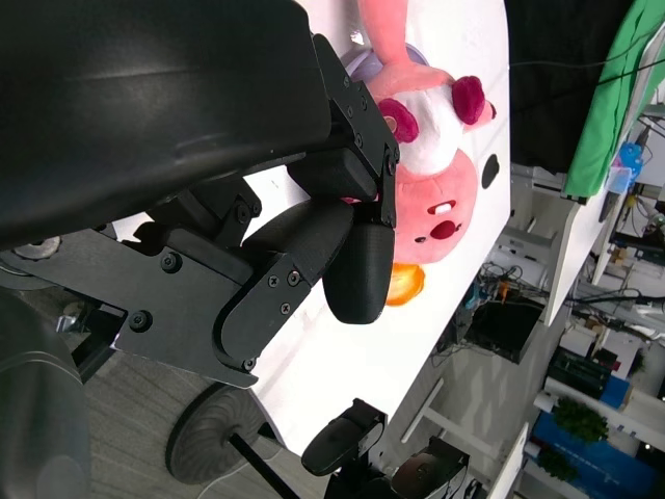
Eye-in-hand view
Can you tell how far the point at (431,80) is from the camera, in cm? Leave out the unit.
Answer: 30.4
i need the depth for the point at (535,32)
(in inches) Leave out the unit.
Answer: 31.8
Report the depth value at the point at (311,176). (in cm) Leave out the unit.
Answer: 13.2
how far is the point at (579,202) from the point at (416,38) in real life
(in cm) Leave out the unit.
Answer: 83.0
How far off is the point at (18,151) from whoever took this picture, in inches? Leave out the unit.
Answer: 1.9
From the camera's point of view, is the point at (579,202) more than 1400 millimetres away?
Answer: no
